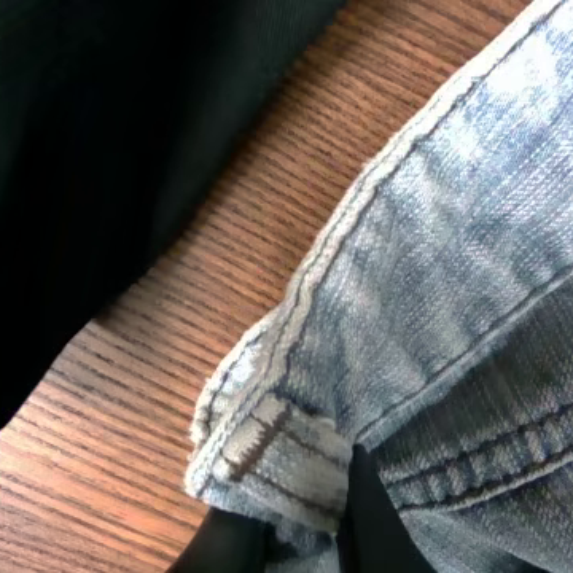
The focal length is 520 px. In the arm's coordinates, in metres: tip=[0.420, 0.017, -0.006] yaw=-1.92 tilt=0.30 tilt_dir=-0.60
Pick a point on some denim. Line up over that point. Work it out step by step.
Denim: pixel (538, 328)
Going straight down, the gripper lands at: (303, 470)
Error right in the picture ≈ 0.045 m
Error up in the picture ≈ 0.026 m
Picture right, in the arm's axes = (cos(yaw), sin(yaw)) = (cos(-1.92), sin(-1.92)) = (-0.342, -0.940)
Picture up, in the arm's axes = (-sin(yaw), cos(yaw)) = (0.940, -0.342)
Move = error right * picture right + error up * picture up = 0.045 * (-0.342, -0.940) + 0.026 * (0.940, -0.342) = (0.009, -0.051) m
Goal = tip + move = (0.420, 0.017) + (0.009, -0.051) = (0.429, -0.034) m
Length of the move = sqrt(0.009^2 + (-0.051)^2) = 0.052 m
Lined up before the move (within 0.02 m)? 0.052 >= 0.02, so no
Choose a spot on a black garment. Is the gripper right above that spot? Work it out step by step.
Black garment: pixel (18, 124)
Going straight down, the gripper lands at: (303, 470)
Error right in the picture ≈ -0.031 m
Error up in the picture ≈ 0.057 m
Picture right, in the arm's axes = (cos(yaw), sin(yaw)) = (cos(-1.92), sin(-1.92)) = (-0.342, -0.940)
Picture up, in the arm's axes = (-sin(yaw), cos(yaw)) = (0.940, -0.342)
Move = error right * picture right + error up * picture up = -0.031 * (-0.342, -0.940) + 0.057 * (0.940, -0.342) = (0.064, 0.010) m
Goal = tip + move = (0.420, 0.017) + (0.064, 0.010) = (0.484, 0.027) m
Length of the move = sqrt(0.064^2 + 0.010^2) = 0.065 m
Lined up (within 0.02 m)? 0.065 >= 0.02, so no
